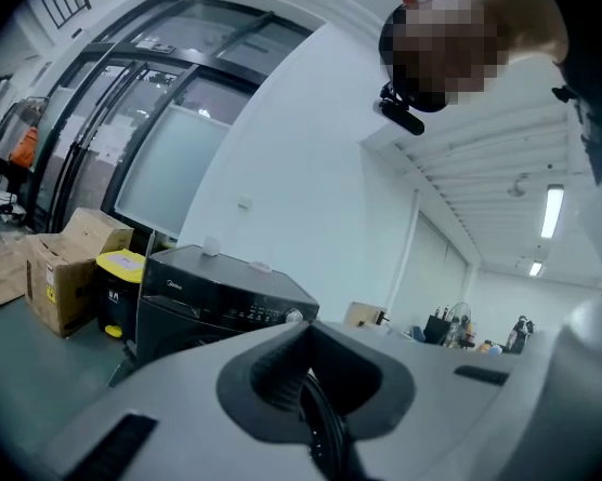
[INFO] Euclidean distance the spot at pixel (x=327, y=295) to the machine at pixel (x=203, y=302): 1.29 m.
[INFO] the spot at pixel (x=302, y=163) distance to camera: 1.37 m.
[INFO] farther from viewpoint the machine at pixel (x=203, y=302) vs the spot at pixel (x=246, y=257): The spot at pixel (x=246, y=257).
[INFO] the spot at pixel (x=445, y=223) to the spot at pixel (x=286, y=117) depth separation: 1.09 m.
[INFO] depth of the spot at pixel (x=186, y=238): 1.07 m.
[INFO] Euclidean distance the spot at pixel (x=246, y=257) to the spot at pixel (x=369, y=210): 1.34 m.
